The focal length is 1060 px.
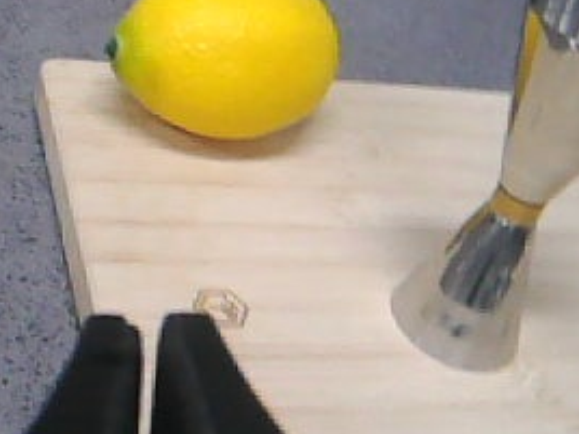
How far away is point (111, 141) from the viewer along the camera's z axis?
38.0 cm

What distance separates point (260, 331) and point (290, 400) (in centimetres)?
2.6

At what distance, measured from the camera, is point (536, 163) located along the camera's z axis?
12.12 inches

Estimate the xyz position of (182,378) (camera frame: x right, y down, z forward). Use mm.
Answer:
(-10, 15, 99)

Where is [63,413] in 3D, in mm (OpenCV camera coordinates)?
(-19, 17, 91)

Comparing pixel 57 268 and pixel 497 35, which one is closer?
pixel 57 268

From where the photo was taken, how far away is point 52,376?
12.40 inches

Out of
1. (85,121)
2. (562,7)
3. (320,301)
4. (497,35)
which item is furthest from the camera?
(497,35)

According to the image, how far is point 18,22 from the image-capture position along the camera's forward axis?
46.0 cm

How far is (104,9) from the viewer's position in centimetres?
49.3

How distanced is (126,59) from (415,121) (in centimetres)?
14.6

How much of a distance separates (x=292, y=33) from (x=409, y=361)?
0.116m

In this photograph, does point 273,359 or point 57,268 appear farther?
point 57,268

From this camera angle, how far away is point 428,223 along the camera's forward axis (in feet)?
1.321

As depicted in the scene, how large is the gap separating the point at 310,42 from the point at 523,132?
0.097 meters

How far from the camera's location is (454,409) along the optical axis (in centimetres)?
33.1

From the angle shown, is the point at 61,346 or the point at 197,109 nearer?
the point at 61,346

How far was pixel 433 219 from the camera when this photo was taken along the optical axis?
0.406 meters

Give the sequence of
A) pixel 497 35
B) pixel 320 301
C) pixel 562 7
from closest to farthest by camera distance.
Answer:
1. pixel 562 7
2. pixel 320 301
3. pixel 497 35

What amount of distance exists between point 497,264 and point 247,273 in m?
0.077

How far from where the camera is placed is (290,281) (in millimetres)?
352

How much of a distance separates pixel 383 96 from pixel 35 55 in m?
0.152

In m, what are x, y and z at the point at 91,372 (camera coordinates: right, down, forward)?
(-0.018, 0.014, 0.097)
